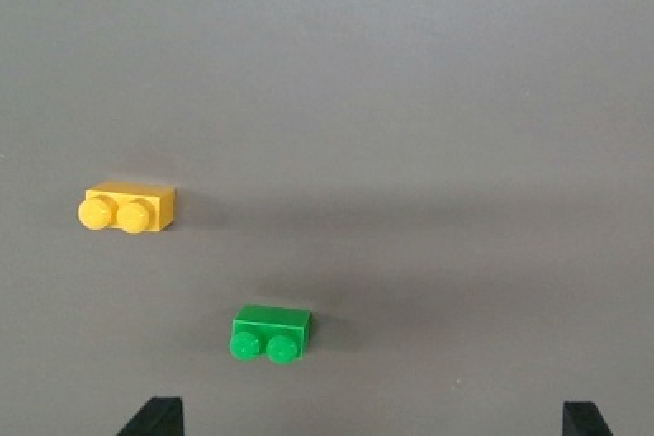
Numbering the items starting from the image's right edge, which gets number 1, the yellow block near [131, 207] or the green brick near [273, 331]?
the green brick

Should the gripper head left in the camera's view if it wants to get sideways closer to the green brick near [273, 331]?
yes

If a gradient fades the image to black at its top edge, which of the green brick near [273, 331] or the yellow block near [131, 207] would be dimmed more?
the yellow block

